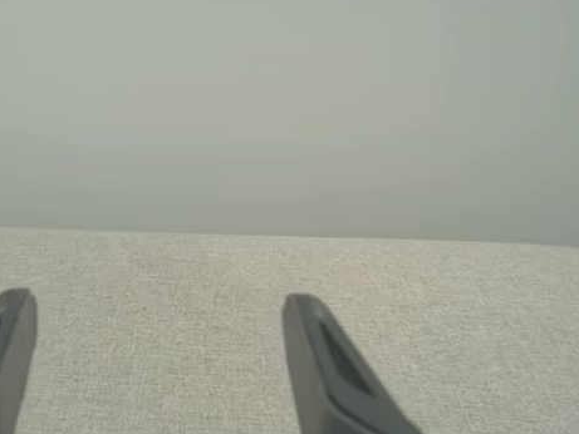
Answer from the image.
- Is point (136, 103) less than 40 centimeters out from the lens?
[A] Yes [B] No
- B
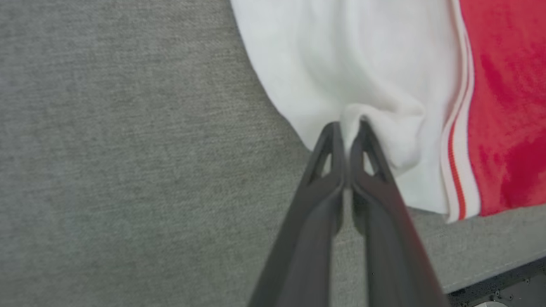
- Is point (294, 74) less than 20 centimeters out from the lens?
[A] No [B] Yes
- B
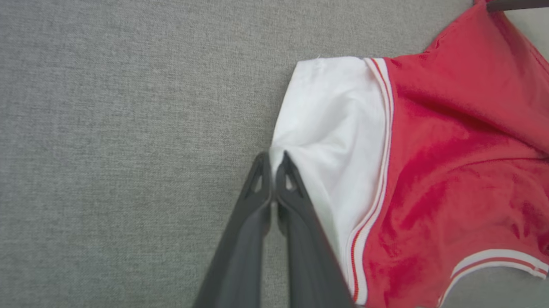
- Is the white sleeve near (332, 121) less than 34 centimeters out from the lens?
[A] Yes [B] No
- A
